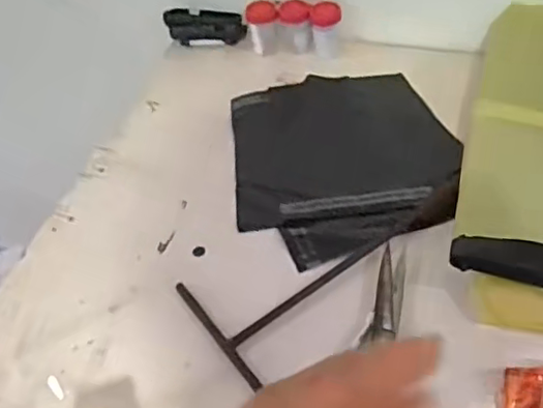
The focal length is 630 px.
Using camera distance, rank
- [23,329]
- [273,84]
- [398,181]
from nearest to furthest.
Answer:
[23,329] → [398,181] → [273,84]

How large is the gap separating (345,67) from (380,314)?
39.5 centimetres

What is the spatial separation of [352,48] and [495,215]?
1.272 feet

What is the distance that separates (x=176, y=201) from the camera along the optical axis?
73.5 cm

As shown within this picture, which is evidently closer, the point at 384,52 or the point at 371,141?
the point at 371,141

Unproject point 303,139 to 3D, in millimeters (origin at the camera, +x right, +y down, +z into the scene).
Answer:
(39, -78, 758)

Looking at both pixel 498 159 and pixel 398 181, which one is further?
pixel 398 181

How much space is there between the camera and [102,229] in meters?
0.712

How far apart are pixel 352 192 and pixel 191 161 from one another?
203 mm

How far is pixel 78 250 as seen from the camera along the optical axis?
2.272ft

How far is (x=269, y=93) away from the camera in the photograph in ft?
2.717

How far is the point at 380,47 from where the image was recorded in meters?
0.894

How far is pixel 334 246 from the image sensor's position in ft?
2.173

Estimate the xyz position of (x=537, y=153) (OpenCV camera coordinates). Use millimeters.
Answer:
(277, -52, 646)

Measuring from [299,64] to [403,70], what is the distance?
14.5cm

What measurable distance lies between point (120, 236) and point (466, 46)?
536mm

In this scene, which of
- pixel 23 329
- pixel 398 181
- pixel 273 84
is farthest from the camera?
pixel 273 84

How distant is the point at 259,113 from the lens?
79.2 cm

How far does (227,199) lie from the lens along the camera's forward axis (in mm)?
727

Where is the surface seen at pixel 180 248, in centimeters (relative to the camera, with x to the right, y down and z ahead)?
(-9.7, 4.7, 68.6)

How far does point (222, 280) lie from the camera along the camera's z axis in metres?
0.651

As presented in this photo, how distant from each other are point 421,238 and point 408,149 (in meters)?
0.142

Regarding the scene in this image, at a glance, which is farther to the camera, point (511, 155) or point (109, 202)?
point (109, 202)
